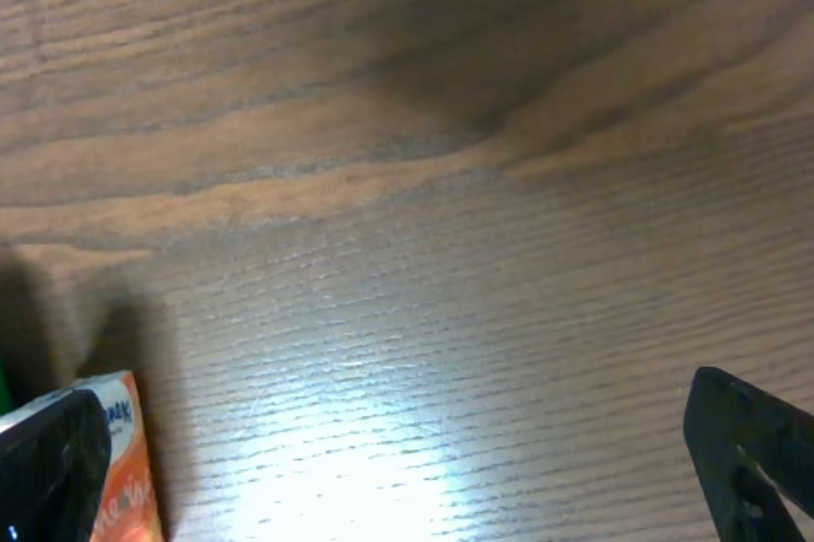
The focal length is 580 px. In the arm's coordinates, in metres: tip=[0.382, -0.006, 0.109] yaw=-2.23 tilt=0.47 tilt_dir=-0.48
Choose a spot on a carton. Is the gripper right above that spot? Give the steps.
Carton: pixel (124, 472)
Spot straight below the gripper: (412, 325)
Gap right in the image ≈ -0.100 m
Gap up in the image ≈ -0.051 m
Image right, in the arm's axes = (cos(yaw), sin(yaw)) = (cos(-2.23), sin(-2.23)) = (-0.612, -0.790)
Image up, in the arm's axes = (-sin(yaw), cos(yaw)) = (0.790, -0.612)
Move = gap right × image right + gap up × image up = -0.100 × (-0.612, -0.790) + (-0.051) × (0.790, -0.612) = (0.021, 0.110) m
New position = tip + move = (0.382, -0.006) + (0.021, 0.110) = (0.403, 0.104) m
Distance to move = √(0.021² + 0.110²) = 0.112 m
Lined up (within 0.02 m)? 0.112 ≥ 0.02, so no
